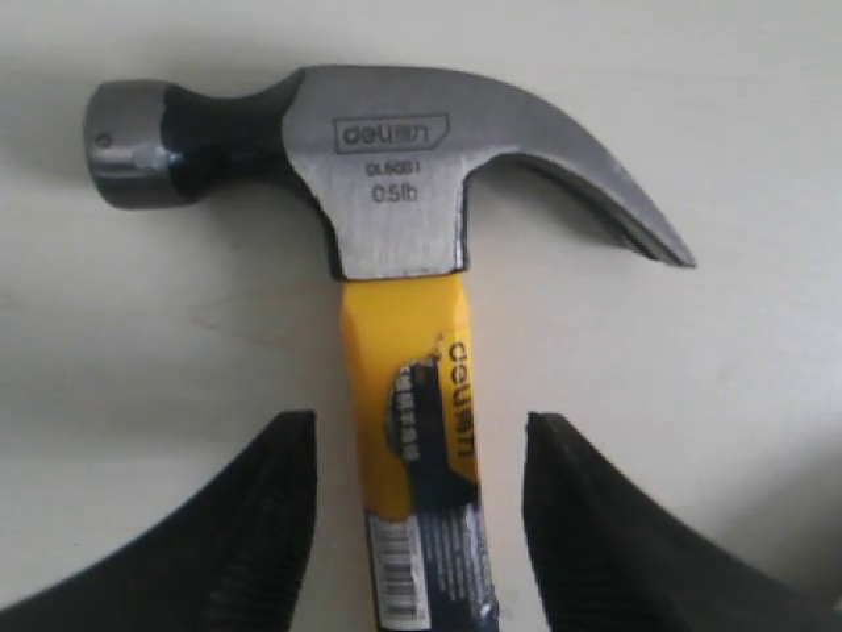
how far is the hammer off the gripper centerline, left or right? (Unit: cm) Format: JSON Count right as positive.

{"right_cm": -0.8}

How far is the hammer from me, looking through this camera? (Unit: cm) Format: JSON

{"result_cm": 11.4}

The hammer - up or down from the gripper axis in the wrist image? Format: JSON

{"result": "up"}

